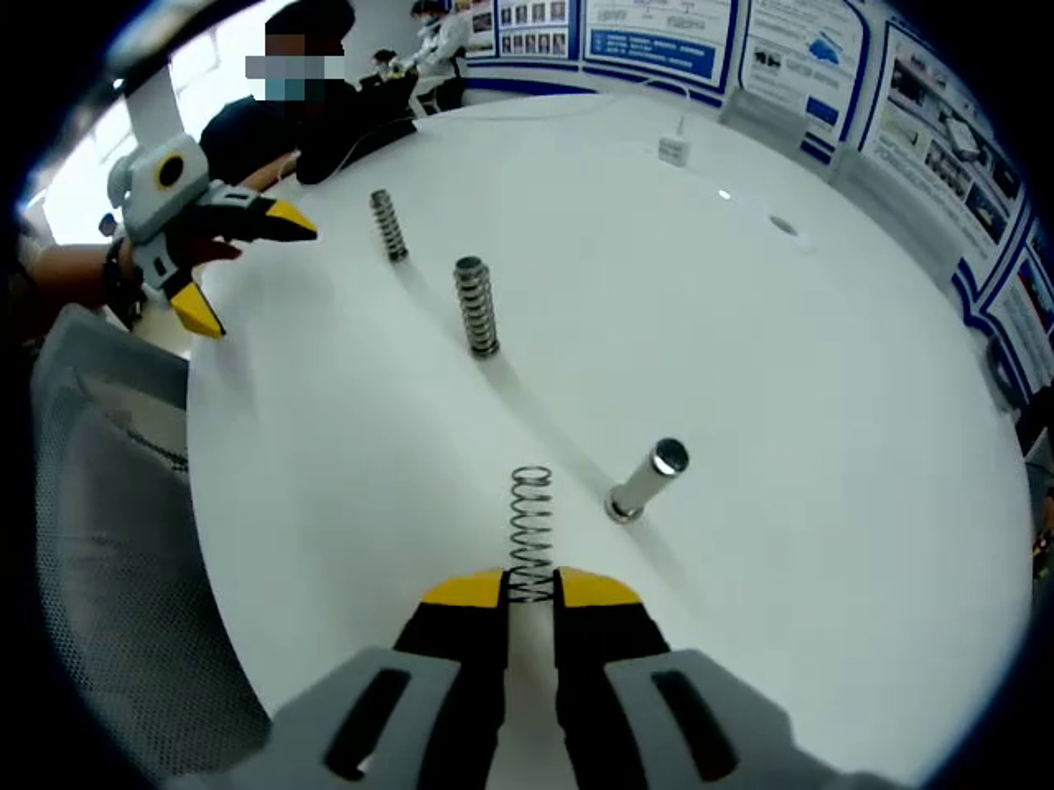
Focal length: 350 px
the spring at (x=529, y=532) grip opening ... 0.7 inches
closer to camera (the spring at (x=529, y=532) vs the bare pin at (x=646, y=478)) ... The bare pin
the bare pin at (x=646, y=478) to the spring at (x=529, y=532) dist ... 2.3 inches
